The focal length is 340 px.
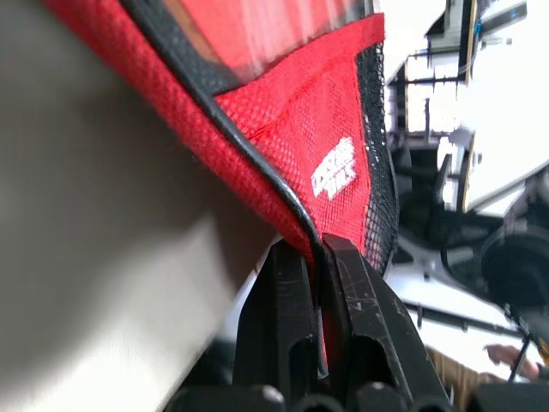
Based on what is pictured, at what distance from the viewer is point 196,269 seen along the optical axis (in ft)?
0.358

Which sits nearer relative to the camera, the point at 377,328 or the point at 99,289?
the point at 377,328

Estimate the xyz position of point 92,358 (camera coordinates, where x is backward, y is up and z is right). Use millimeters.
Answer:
(-84, -37, -47)

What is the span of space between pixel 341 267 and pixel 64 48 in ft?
0.262

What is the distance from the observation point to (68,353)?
0.081 meters

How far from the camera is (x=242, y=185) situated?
6.8 centimetres

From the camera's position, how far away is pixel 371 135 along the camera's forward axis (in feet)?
0.558

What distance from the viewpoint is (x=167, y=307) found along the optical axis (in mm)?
101

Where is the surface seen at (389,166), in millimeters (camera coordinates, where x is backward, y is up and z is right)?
(-207, 29, 70)

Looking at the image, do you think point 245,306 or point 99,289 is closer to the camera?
point 245,306

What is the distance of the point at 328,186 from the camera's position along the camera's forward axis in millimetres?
128

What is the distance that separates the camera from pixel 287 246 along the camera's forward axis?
78 mm

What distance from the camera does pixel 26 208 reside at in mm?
69

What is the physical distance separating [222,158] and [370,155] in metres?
0.121

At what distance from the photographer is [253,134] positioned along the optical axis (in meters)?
0.072

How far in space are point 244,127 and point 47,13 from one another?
0.168ft

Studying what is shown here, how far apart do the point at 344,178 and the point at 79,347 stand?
0.356 feet

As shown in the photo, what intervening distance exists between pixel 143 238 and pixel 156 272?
11mm

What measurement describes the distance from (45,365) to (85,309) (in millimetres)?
14

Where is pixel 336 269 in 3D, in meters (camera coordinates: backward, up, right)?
(-0.072, -0.012, 0.013)
